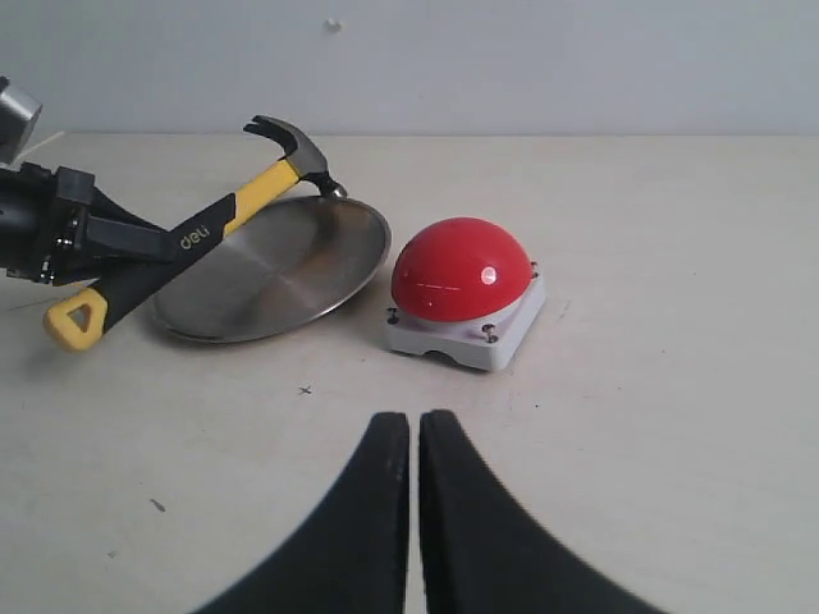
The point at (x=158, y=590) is 0.0 cm above the table.
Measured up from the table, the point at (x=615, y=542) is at 0.0 cm.
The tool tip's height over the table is 18.3 cm.
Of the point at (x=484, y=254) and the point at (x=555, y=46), the point at (x=484, y=254) is lower.
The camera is 27.9 cm above the table.
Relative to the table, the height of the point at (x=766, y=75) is 5.6 cm.
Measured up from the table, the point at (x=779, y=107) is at 2.8 cm.
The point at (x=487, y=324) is 3.3 cm above the table.
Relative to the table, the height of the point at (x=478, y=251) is 6.7 cm.
